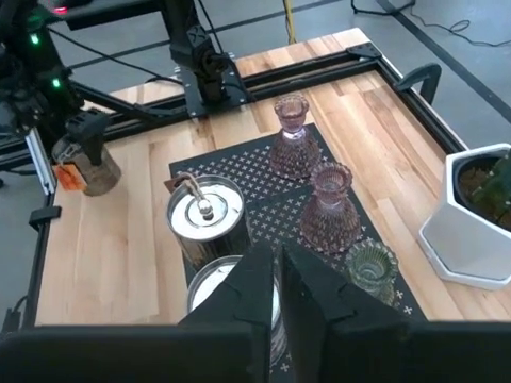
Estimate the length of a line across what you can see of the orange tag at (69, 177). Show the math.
Physical size ≈ 5.4 cm
Edge pixels: (61, 164), (77, 190)
Apparent size = √((77 − 61)² + (190 − 164)²) = 31 px
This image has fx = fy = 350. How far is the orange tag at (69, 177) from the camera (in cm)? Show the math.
Distance = focal length × physical size ÷ apparent size = 350 × 5.4 ÷ 31 = 61.0 cm
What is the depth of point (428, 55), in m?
2.130
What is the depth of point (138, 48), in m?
2.590
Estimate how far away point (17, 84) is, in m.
0.444
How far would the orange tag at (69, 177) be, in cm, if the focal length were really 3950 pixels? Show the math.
Distance = focal length × physical size ÷ apparent size = 3950 × 5.4 ÷ 31 = 688.1 cm
